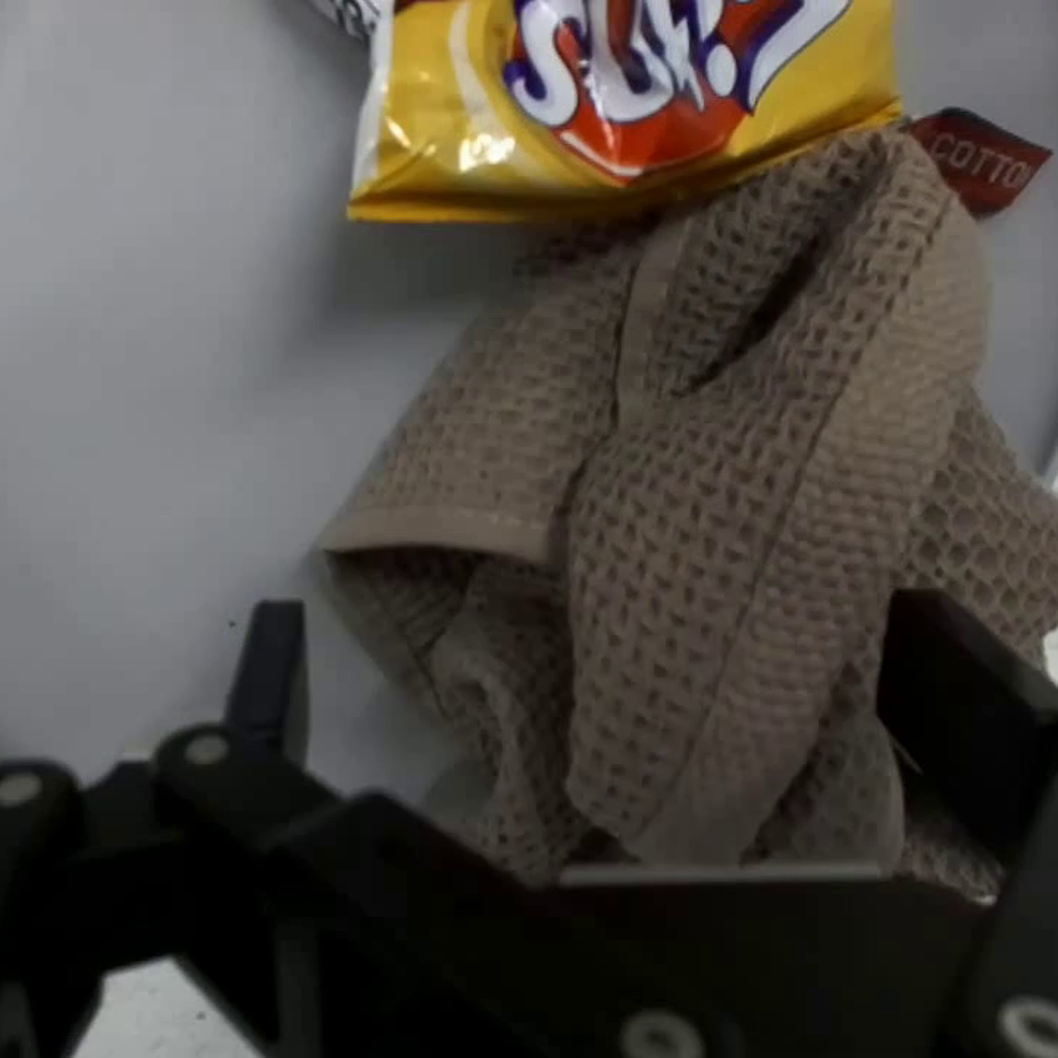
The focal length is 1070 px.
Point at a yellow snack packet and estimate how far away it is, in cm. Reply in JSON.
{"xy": [634, 105], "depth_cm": 16.4}
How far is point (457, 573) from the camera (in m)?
0.228
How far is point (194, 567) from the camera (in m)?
0.224
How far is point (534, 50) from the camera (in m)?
0.164
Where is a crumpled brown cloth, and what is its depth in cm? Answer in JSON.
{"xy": [723, 515], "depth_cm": 16.4}
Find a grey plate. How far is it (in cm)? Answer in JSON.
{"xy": [31, 366], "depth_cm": 20.5}
